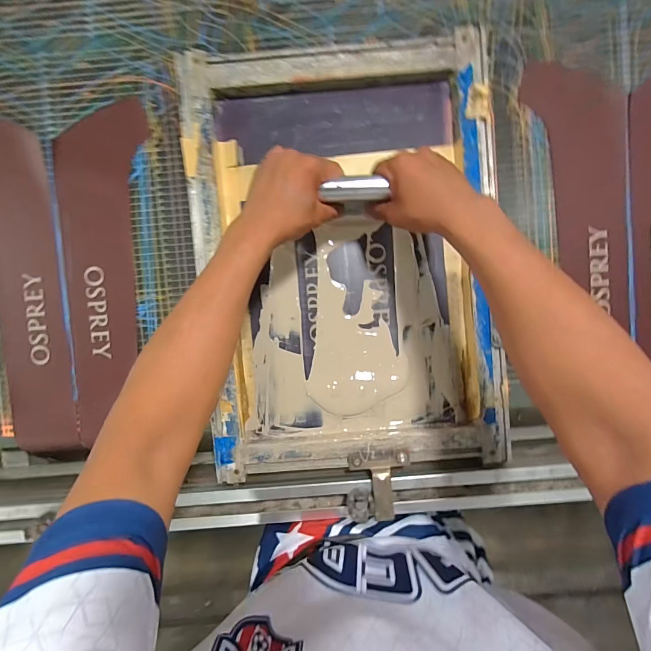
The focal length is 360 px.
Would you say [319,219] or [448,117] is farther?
[448,117]

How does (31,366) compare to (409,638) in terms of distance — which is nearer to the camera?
(409,638)

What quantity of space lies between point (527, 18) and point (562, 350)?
1.593 feet

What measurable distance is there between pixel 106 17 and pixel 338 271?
0.446 meters

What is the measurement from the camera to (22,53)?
0.462 metres

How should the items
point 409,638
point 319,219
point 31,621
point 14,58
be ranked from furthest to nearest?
point 14,58 → point 319,219 → point 409,638 → point 31,621

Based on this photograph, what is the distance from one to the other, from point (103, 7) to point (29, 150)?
0.209 m

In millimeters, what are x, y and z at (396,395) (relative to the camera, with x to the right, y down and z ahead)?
(98, 95, 488)

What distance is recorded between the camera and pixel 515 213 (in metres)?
0.473

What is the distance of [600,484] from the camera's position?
22.7cm

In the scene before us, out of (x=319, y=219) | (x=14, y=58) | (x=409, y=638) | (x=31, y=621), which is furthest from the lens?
(x=14, y=58)

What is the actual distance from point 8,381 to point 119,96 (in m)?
0.413

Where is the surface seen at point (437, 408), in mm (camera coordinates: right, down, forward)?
(154, 114, 491)

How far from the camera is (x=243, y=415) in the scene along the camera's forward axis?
0.489 meters

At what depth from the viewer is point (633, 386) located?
0.724 ft

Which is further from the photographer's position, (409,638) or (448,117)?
(448,117)

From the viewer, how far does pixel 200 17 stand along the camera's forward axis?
46.2 centimetres

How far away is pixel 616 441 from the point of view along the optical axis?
220 millimetres

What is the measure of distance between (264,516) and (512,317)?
39.9cm

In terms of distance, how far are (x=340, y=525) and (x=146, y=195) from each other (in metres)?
0.499

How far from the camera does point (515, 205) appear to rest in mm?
475

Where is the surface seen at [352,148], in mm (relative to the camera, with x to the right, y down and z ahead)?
(37, -236, 476)

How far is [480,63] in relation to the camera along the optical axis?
0.452 metres
